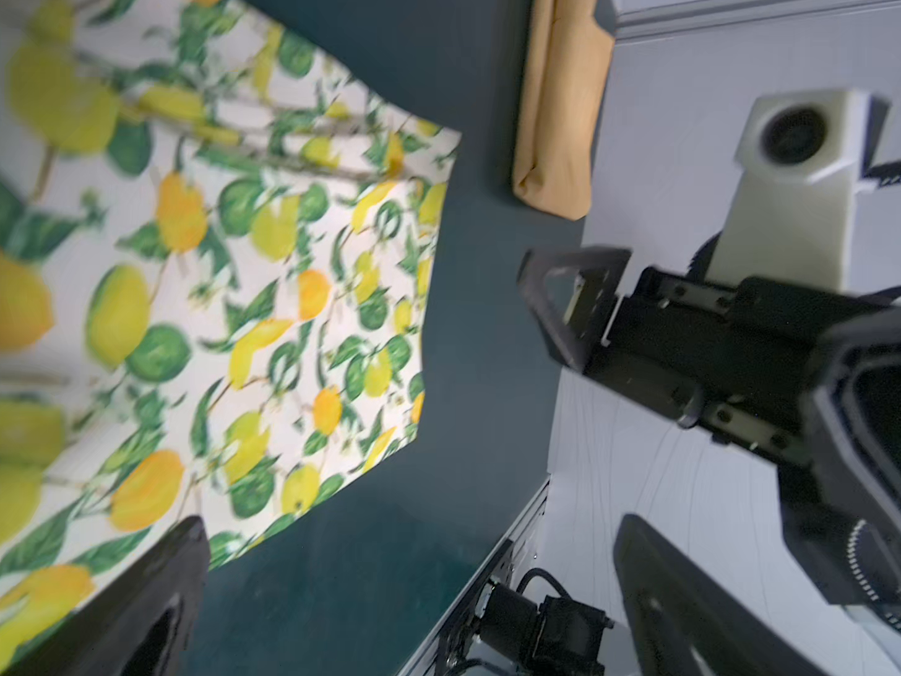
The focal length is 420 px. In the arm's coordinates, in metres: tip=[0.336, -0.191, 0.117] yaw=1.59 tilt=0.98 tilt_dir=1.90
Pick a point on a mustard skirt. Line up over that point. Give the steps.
Mustard skirt: pixel (562, 89)
Going straight down, the gripper lands at: (182, 429)
Error right in the picture ≈ 0.338 m
Error up in the picture ≈ 0.173 m
Picture right, in the arm's axes = (cos(yaw), sin(yaw)) = (cos(1.59), sin(1.59)) = (-0.019, 1.000)
Picture up, in the arm's axes = (-sin(yaw), cos(yaw)) = (-1.000, -0.019)
Move = error right × picture right + error up × picture up = 0.338 × (-0.019, 1.000) + 0.173 × (-1.000, -0.019) = (-0.179, 0.335) m
Target = tip + move = (0.336, -0.191) + (-0.179, 0.335) = (0.157, 0.144) m
Length of the move = √((-0.179)² + 0.335²) = 0.380 m
Already lined up (within 0.02 m)? 0.380 ≥ 0.02, so no
